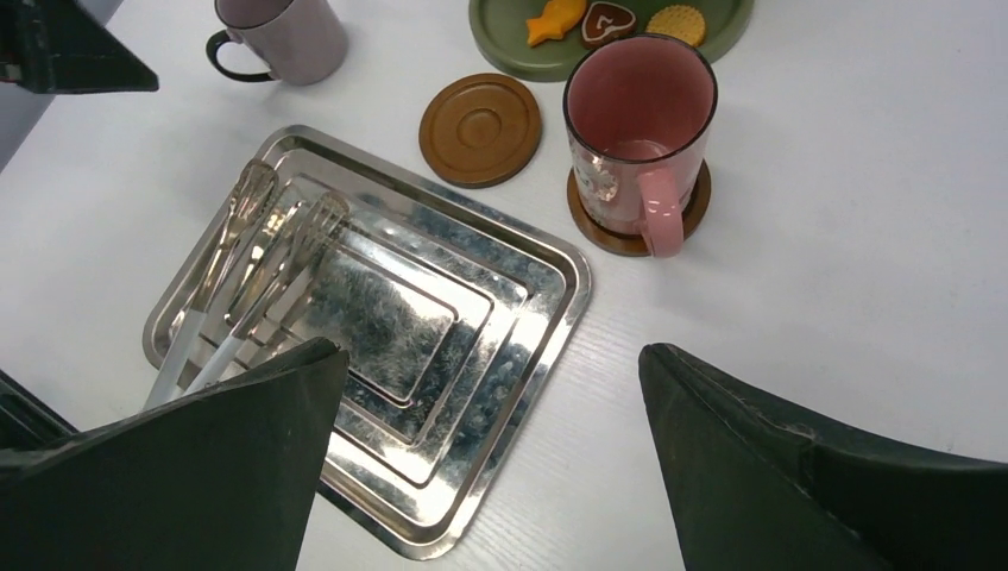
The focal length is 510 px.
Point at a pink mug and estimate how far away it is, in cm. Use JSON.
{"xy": [642, 83], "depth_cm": 32.6}
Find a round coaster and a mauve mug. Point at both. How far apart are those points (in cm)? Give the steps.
Round coaster: pixel (480, 124), depth ≈ 44.9 cm
Mauve mug: pixel (288, 30), depth ≈ 44.6 cm
Gap in the image plane ≈ 18.8 cm
Depth gap = 44.9 − 44.6 = 0.3 cm
Total distance = √(gap in the image plane² + depth gap²) = √(18.8² + 0.3²) = 18.8 cm
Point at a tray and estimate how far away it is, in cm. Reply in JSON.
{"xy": [446, 290], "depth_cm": 41.8}
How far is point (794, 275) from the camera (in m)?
0.363
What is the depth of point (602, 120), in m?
0.349
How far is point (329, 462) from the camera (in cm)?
40.0
